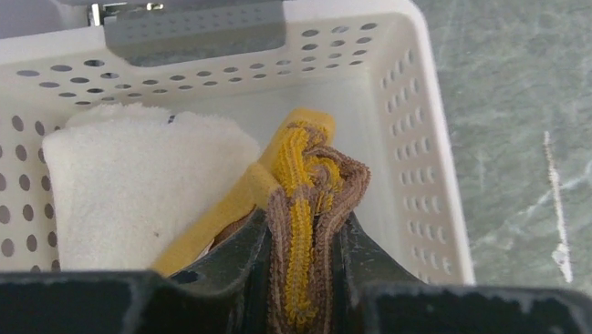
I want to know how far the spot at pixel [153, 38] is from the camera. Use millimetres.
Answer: 179 mm
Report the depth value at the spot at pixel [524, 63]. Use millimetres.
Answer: 263 mm
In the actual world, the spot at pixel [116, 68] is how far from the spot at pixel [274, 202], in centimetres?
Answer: 13.1 cm
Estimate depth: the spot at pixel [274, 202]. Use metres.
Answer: 0.112 m
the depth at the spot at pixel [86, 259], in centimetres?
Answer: 19.9 cm
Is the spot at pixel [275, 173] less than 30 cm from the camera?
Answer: yes
